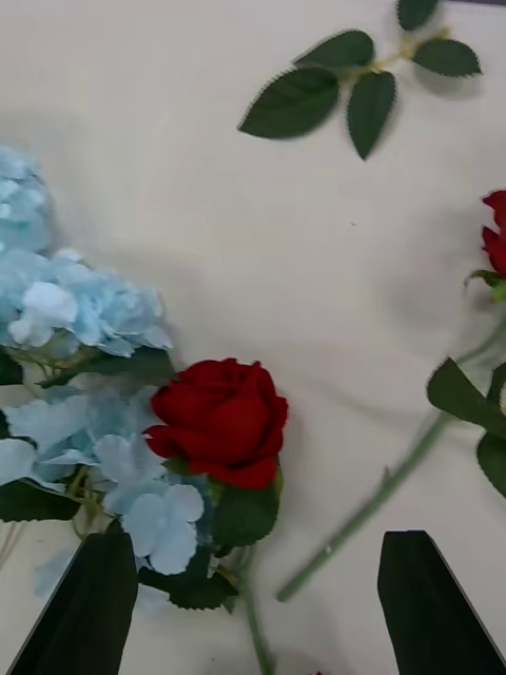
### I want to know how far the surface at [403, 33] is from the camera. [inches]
10.9 in

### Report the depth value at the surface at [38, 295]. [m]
0.265 m

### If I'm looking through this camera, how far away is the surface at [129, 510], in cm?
23.5 cm

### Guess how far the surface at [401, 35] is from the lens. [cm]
27.9 cm

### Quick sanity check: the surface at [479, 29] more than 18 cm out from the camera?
yes

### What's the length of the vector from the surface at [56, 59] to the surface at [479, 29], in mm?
350 mm

